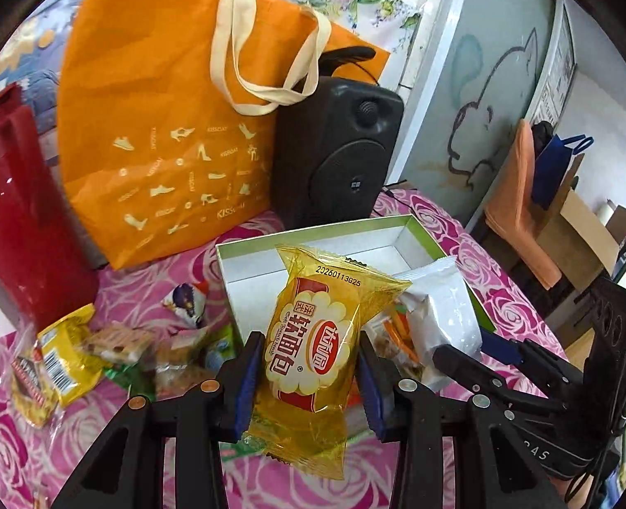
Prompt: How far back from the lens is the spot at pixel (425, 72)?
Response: approximately 0.355 meters

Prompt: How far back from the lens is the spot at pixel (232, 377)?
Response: approximately 0.079 meters

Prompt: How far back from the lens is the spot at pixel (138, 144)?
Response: approximately 0.184 meters

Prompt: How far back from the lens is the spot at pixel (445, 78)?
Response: approximately 0.398 meters

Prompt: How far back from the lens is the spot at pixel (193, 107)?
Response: approximately 0.202 meters

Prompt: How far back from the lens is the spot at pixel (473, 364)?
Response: approximately 0.120 meters

